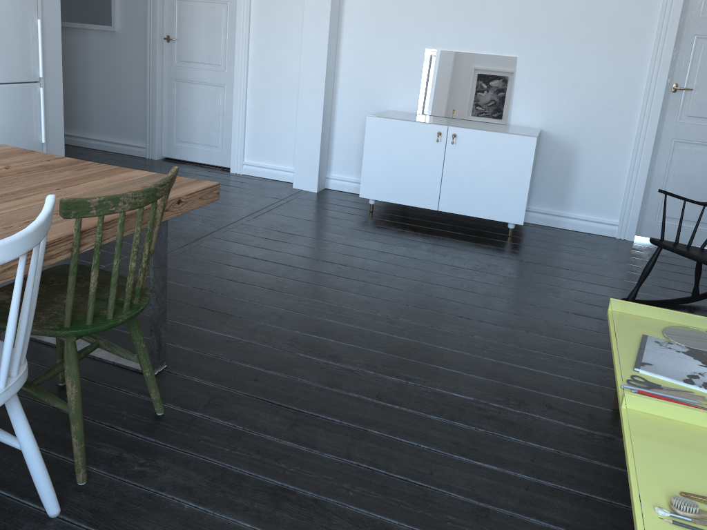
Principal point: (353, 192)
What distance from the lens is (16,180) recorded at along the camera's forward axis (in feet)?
6.48

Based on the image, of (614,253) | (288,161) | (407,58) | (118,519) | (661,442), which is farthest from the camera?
(661,442)

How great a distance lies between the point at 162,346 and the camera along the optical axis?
2241 mm

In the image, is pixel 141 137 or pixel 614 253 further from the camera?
pixel 141 137

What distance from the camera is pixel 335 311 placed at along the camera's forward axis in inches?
113

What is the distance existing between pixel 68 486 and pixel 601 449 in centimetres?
164

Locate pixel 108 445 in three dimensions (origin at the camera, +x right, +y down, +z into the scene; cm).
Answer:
(-74, 76, 183)

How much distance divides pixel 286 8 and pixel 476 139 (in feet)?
6.60

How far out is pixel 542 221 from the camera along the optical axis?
15.3ft

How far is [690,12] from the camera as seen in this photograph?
163 inches

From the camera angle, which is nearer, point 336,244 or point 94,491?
point 94,491

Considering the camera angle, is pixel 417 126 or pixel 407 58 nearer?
pixel 417 126

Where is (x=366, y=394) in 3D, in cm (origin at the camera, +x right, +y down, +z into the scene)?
(5, 74, 222)

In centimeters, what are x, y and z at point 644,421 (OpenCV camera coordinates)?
(421, 332, 879)

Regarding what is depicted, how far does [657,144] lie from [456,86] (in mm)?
1501

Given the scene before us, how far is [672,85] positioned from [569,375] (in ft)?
8.83

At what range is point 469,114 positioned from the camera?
4670 millimetres

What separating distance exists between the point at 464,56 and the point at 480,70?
0.16m

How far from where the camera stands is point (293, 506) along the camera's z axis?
1.66 meters

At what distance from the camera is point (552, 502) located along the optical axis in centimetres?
176

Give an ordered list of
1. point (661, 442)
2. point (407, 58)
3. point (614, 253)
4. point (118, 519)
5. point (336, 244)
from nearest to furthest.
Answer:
1. point (118, 519)
2. point (336, 244)
3. point (614, 253)
4. point (407, 58)
5. point (661, 442)

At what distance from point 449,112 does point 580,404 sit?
2829 millimetres

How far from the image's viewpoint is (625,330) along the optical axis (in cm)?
879
